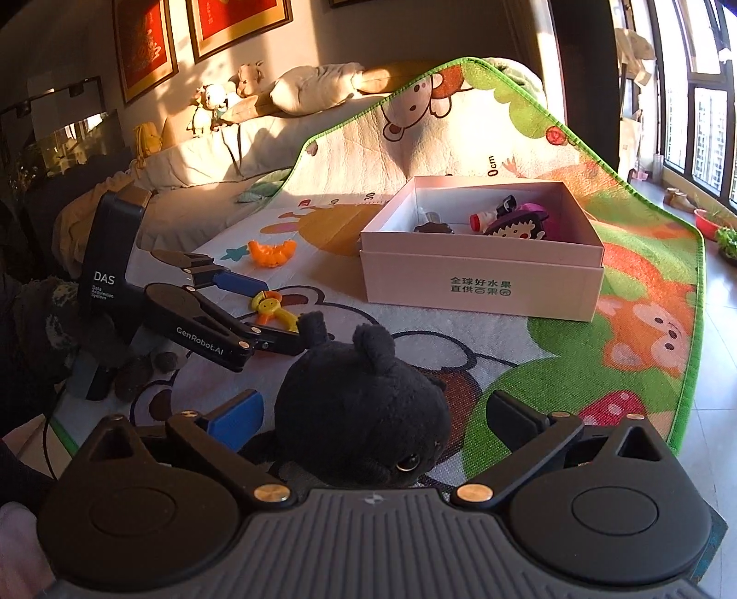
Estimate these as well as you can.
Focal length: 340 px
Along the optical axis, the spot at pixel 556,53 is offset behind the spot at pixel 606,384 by 0.488 m.
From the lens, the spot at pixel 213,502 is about 0.050 m away.
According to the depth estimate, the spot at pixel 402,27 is 1.120 m from the camera.
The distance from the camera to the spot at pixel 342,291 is 0.338 m.
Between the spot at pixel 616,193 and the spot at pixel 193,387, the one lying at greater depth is the spot at pixel 616,193.
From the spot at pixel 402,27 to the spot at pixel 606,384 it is 1.588 m.
